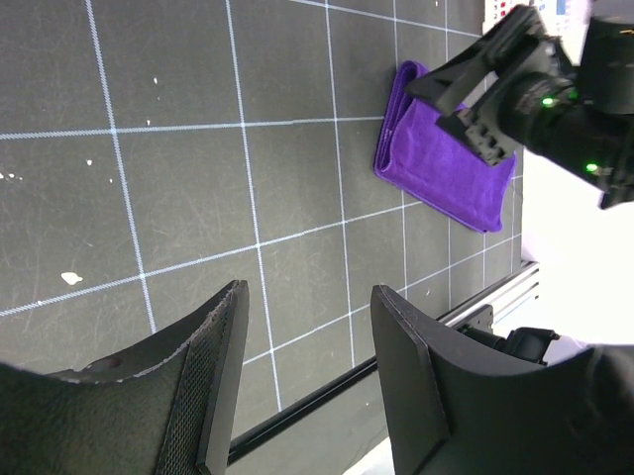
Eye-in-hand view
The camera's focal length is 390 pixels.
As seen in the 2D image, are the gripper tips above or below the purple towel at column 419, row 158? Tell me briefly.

In the 2D image, the gripper tips are below the purple towel at column 419, row 158.

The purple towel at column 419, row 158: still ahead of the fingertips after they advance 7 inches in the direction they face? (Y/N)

Y.

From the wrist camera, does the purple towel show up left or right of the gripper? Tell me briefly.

Easy: right.

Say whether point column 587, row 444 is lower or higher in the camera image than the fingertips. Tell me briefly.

Point column 587, row 444 is lower in the camera image.

